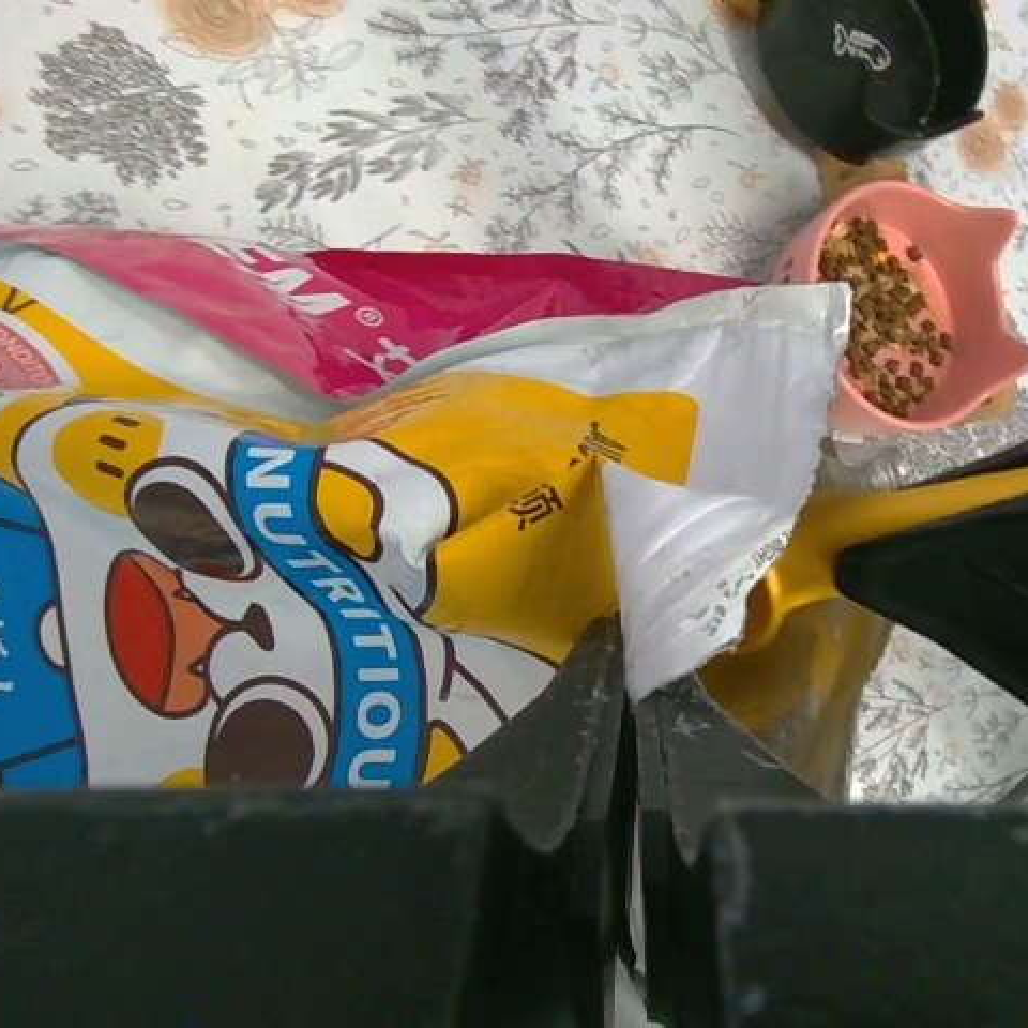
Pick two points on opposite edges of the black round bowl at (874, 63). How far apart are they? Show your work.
Real span ≈ 12.1 cm
Edge pixels: (767, 81), (984, 81)
Span in pixels = 984 - 767 = 217 px
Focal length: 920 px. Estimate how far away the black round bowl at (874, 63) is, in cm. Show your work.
Depth = focal length × real span / span in pixels = 920 × 12.1 / 217 = 51.3 cm
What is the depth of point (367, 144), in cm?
39.9
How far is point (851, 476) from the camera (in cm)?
49.8
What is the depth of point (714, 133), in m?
0.48
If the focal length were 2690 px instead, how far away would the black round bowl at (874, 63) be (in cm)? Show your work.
Depth = focal length × real span / span in pixels = 2690 × 12.1 / 217 = 150.0 cm
